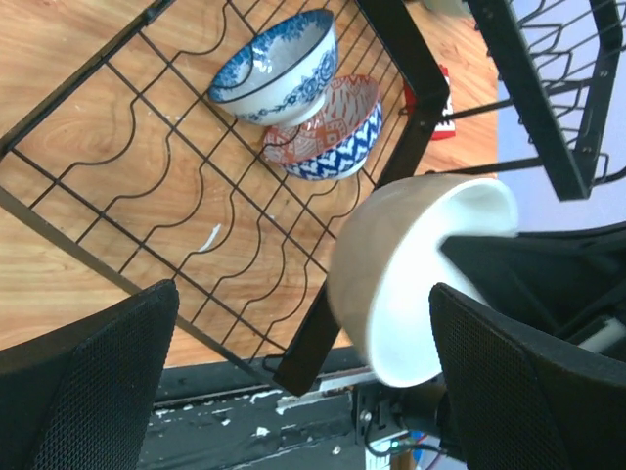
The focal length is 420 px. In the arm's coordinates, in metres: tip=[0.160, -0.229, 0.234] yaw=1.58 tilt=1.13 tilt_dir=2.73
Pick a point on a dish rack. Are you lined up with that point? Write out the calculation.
Dish rack: at (129, 171)
Spot straight below the gripper: (105, 281)
Offset right in the picture: about 0.012 m
Offset up in the picture: about 0.086 m
Picture right, in the arm's axes = (cos(yaw), sin(yaw)) = (cos(1.58), sin(1.58)) = (-0.009, 1.000)
Picture up, in the arm's axes = (-sin(yaw), cos(yaw)) = (-1.000, -0.009)
Move = offset right * picture right + offset up * picture up = 0.012 * (-0.009, 1.000) + 0.086 * (-1.000, -0.009) = (-0.086, 0.011) m
New position = tip + move = (0.160, -0.229) + (-0.086, 0.011) = (0.074, -0.218) m
Length of the move = sqrt((-0.086)^2 + 0.011^2) = 0.087 m
Lined up (within 0.02 m)? 0.087 >= 0.02, so no
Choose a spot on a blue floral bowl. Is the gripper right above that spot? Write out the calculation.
Blue floral bowl: at (270, 82)
Spot straight below the gripper: (105, 281)
Offset right in the picture: about 0.069 m
Offset up in the picture: about 0.142 m
Picture right, in the arm's axes = (cos(yaw), sin(yaw)) = (cos(1.58), sin(1.58)) = (-0.009, 1.000)
Picture up, in the arm's axes = (-sin(yaw), cos(yaw)) = (-1.000, -0.009)
Move = offset right * picture right + offset up * picture up = 0.069 * (-0.009, 1.000) + 0.142 * (-1.000, -0.009) = (-0.143, 0.068) m
New position = tip + move = (0.160, -0.229) + (-0.143, 0.068) = (0.017, -0.161) m
Length of the move = sqrt((-0.143)^2 + 0.068^2) = 0.158 m
Lined up (within 0.02 m)? 0.158 >= 0.02, so no
